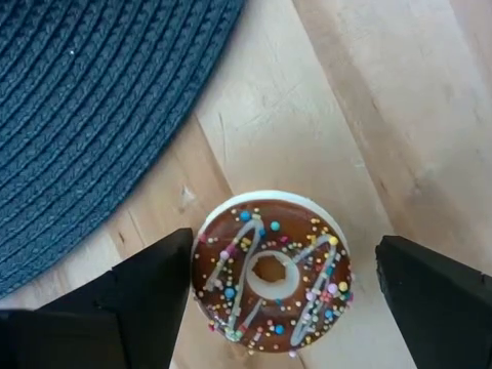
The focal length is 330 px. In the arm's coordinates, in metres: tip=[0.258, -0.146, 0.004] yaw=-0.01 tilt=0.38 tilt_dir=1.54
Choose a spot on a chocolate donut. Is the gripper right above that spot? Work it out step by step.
Chocolate donut: at (273, 271)
Going straight down, the gripper lands at: (288, 245)
Gap right in the image ≈ -0.006 m
Gap up in the image ≈ -0.007 m
Image right, in the arm's axes = (cos(yaw), sin(yaw)) = (cos(-0.01), sin(-0.01)) = (1.000, -0.010)
Image up, in the arm's axes = (-sin(yaw), cos(yaw)) = (0.010, 1.000)
Move = gap right × image right + gap up × image up = -0.006 × (1.000, -0.010) + (-0.007) × (0.010, 1.000) = (-0.006, -0.007) m
Target = tip + move = (0.258, -0.146) + (-0.006, -0.007) = (0.252, -0.153) m
Length of the move = √((-0.006)² + (-0.007)²) = 0.009 m
Lined up (within 0.02 m)? 0.009 < 0.02, so yes
